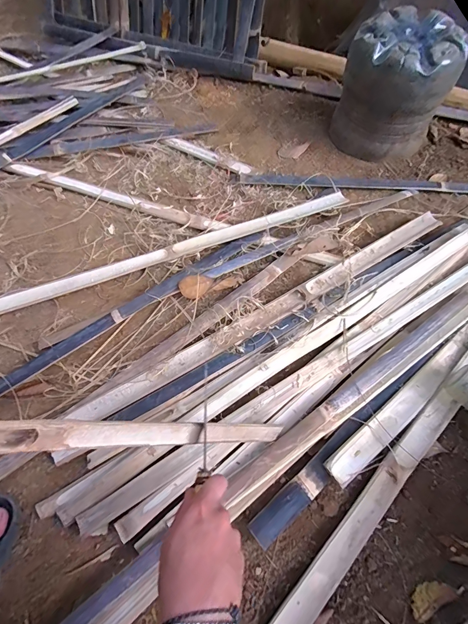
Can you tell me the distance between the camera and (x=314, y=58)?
3.422ft

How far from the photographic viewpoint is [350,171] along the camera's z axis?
844 mm

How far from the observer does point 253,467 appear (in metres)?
0.505

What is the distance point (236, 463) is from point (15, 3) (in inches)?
83.20

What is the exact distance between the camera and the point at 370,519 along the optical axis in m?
0.486

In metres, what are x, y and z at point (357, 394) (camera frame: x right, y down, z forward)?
(0.203, 0.136, 0.548)

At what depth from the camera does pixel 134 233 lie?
0.745 meters

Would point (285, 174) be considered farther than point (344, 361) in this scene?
Yes

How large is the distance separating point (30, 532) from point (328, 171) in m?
0.954

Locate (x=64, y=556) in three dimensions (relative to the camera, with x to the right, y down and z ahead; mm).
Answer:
(-247, 356, 490)

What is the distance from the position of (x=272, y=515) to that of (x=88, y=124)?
3.420 feet

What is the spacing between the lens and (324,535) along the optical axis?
491mm

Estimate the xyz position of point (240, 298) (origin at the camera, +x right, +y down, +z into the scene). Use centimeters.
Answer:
(1.4, -2.7, 65.6)

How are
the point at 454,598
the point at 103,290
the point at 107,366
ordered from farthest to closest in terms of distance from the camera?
the point at 103,290 > the point at 107,366 > the point at 454,598

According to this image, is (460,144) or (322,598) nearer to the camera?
(322,598)

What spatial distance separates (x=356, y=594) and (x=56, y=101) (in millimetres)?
1271

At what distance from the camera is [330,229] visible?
2.343 feet

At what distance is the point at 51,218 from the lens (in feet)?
2.530

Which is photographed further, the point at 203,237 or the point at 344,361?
the point at 203,237

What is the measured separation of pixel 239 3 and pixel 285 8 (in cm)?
37.1

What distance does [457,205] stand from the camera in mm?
789

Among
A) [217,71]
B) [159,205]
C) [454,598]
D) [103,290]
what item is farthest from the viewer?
[217,71]

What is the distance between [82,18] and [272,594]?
1.748 m
